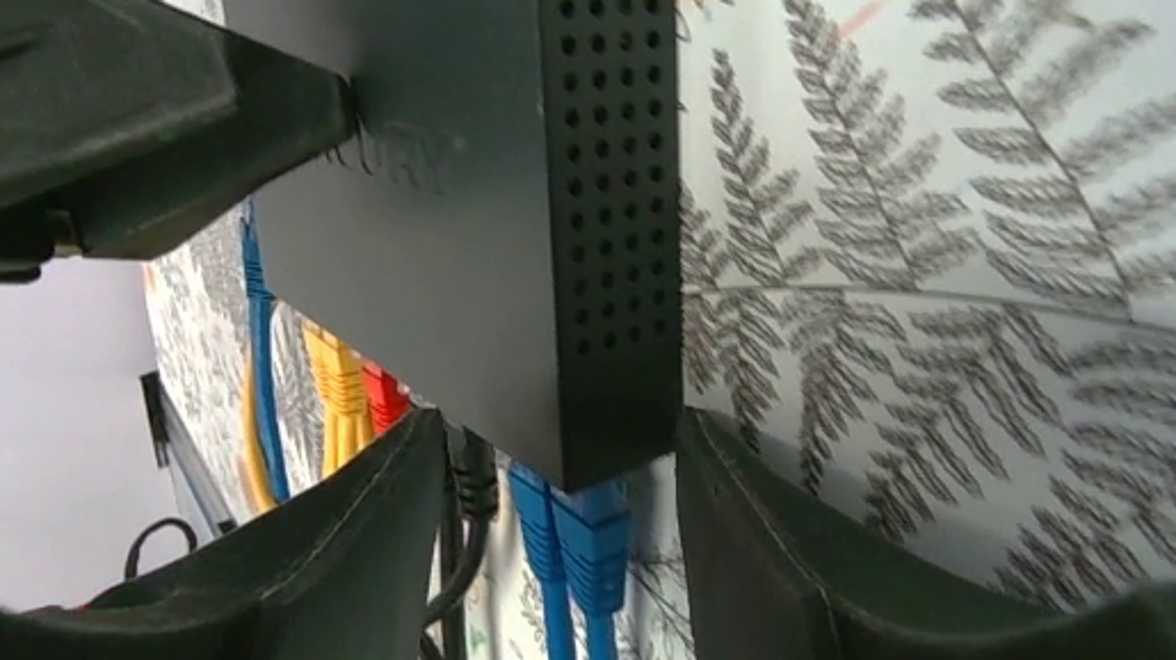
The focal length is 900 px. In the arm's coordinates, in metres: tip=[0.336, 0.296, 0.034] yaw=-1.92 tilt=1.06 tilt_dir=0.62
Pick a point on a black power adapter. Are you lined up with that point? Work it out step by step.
Black power adapter: at (482, 240)
Where the gripper would land if it went straight down: (558, 429)
Gap right in the image ≈ -0.015 m
Gap up in the image ≈ 0.030 m
Image right, in the arm's axes = (cos(yaw), sin(yaw)) = (cos(-1.92), sin(-1.92)) = (-0.342, -0.940)
Image up, in the arm's axes = (-sin(yaw), cos(yaw)) = (0.940, -0.342)
Move = gap right × image right + gap up × image up = -0.015 × (-0.342, -0.940) + 0.030 × (0.940, -0.342) = (0.033, 0.004) m
New position = tip + move = (0.336, 0.296) + (0.033, 0.004) = (0.369, 0.300) m
Length of the move = √(0.033² + 0.004²) = 0.033 m
Lined up (within 0.02 m)? 0.033 ≥ 0.02, so no
